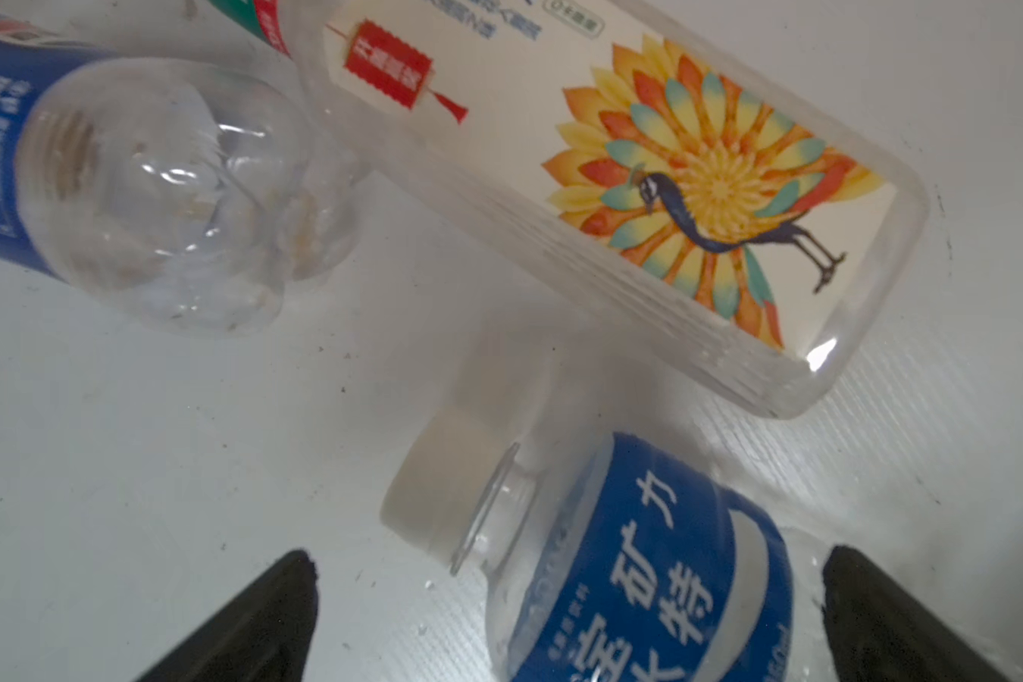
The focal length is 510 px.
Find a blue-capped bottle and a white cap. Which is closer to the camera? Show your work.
Blue-capped bottle: at (142, 176), depth ≈ 11.4 cm
White cap: at (450, 467), depth ≈ 16.7 cm
Compare the depths: 11.4 < 16.7
Answer: blue-capped bottle
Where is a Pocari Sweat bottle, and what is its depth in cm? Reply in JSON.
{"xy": [657, 644], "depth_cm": 10.2}
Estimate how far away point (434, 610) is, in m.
0.17
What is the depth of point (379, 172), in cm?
17.0
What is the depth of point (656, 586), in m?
0.11
